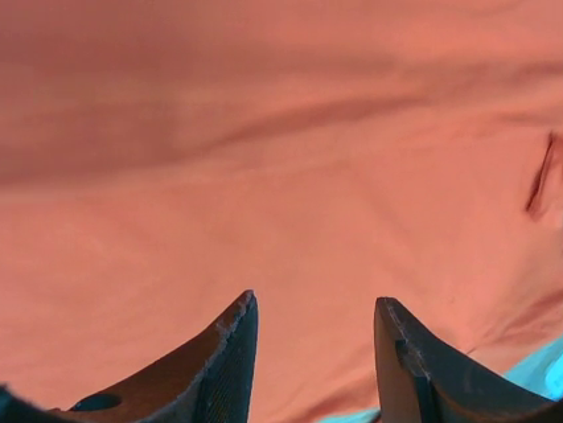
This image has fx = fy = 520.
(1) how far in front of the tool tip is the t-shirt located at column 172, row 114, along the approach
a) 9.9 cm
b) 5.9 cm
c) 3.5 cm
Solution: b) 5.9 cm
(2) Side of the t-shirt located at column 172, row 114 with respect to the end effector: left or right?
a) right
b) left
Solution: b) left
